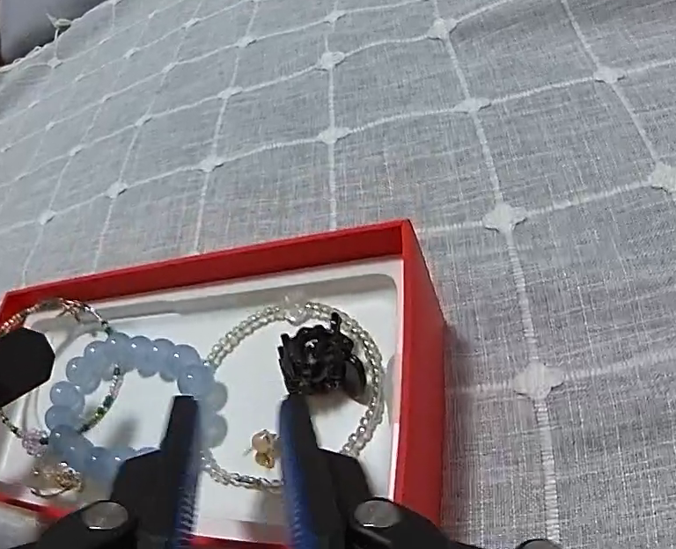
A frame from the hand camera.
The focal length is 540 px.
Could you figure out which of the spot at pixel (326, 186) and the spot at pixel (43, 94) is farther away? When the spot at pixel (326, 186) and the spot at pixel (43, 94) are compared by camera distance, the farther is the spot at pixel (43, 94).
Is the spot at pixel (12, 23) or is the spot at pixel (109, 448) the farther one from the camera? Seen from the camera, of the spot at pixel (12, 23) and the spot at pixel (109, 448) the further one is the spot at pixel (12, 23).
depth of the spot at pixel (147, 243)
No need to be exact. The depth of the spot at pixel (147, 243) is 11 in.
